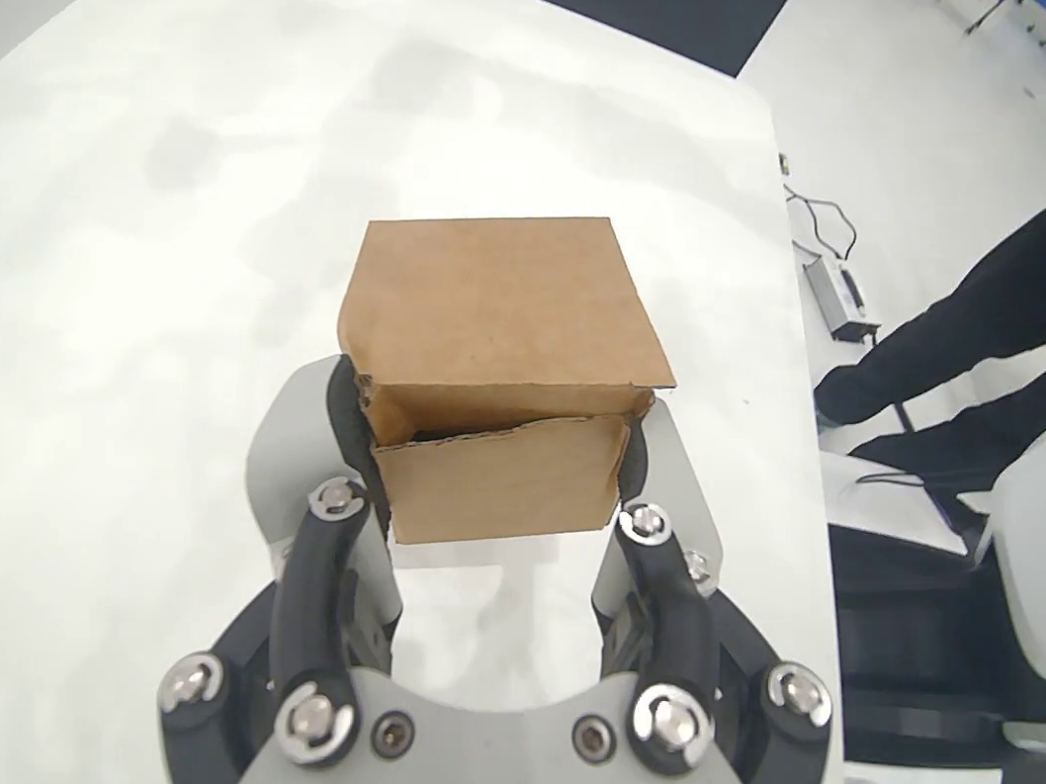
13 centimeters wide hole, the carton pass or not
(A) Yes (B) No
A
Tell me how far into the scene the carton sits, measured from the camera.
(A) 23.7 centimeters (B) 11.5 centimeters
B
